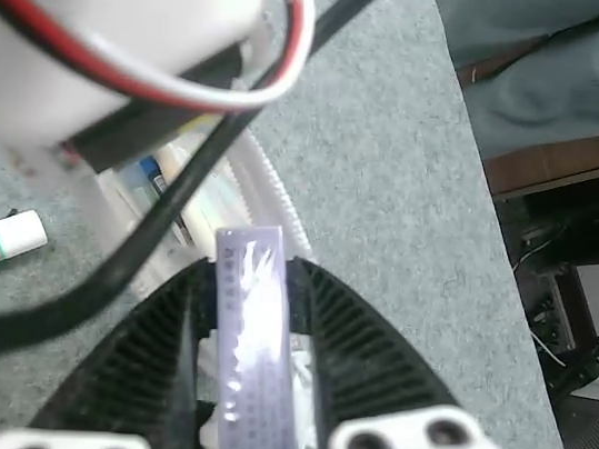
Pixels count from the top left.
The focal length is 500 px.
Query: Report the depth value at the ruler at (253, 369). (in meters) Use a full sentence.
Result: The z-distance from the camera to the ruler at (253, 369) is 0.123 m.
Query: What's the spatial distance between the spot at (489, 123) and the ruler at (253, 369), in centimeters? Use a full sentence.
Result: The direct distance between the spot at (489, 123) and the ruler at (253, 369) works out to 85.3 cm.
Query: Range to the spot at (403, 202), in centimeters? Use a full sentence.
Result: In camera coordinates, the spot at (403, 202) has a depth of 40.8 cm.
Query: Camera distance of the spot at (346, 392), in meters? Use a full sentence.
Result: The camera sees the spot at (346, 392) at a depth of 0.091 m.
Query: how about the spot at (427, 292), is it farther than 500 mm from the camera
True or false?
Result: false
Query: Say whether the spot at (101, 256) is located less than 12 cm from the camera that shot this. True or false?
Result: false
